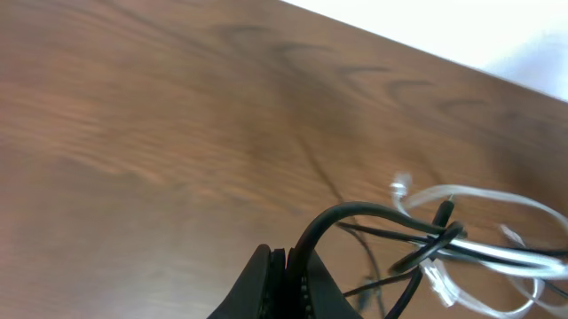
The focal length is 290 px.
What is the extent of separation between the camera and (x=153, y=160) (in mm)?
380

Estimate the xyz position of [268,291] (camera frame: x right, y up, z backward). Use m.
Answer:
(-0.004, -0.034, -0.073)

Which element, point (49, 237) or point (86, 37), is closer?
point (49, 237)

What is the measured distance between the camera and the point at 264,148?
1.374 feet

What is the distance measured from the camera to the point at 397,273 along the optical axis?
413 mm

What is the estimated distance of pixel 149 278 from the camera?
1.133 feet

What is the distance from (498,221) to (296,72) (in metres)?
0.418

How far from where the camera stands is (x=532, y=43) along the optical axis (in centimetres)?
47.8

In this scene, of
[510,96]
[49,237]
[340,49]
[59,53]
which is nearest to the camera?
[49,237]

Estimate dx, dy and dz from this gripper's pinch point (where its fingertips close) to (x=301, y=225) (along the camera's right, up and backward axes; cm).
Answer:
(2.2, -5.8, -30.8)

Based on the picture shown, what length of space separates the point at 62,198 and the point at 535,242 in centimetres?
71.5

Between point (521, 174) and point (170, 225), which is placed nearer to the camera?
point (170, 225)

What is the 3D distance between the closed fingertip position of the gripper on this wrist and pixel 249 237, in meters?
0.300

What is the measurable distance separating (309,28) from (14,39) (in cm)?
42.0

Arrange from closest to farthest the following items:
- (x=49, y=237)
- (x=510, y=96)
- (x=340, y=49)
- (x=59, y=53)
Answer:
(x=49, y=237) < (x=59, y=53) < (x=340, y=49) < (x=510, y=96)

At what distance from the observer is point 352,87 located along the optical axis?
1.576 feet

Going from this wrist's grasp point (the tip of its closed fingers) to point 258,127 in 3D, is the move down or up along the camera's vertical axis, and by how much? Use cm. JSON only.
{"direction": "up", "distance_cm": 8.2}

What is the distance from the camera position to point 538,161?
1.748 ft

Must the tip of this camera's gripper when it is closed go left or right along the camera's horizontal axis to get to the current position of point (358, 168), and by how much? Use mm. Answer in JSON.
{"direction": "right", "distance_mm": 113}

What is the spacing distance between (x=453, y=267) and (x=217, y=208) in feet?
1.200

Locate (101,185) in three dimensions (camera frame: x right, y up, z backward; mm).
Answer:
(-231, -32, -359)

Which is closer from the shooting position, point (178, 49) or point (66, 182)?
point (66, 182)

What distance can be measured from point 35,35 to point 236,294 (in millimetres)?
501

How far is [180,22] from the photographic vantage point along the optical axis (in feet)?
1.442

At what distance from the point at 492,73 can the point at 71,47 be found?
2.366 feet

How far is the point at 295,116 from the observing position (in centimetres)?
44.3

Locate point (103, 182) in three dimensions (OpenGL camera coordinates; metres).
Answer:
(-0.230, -0.028, -0.360)
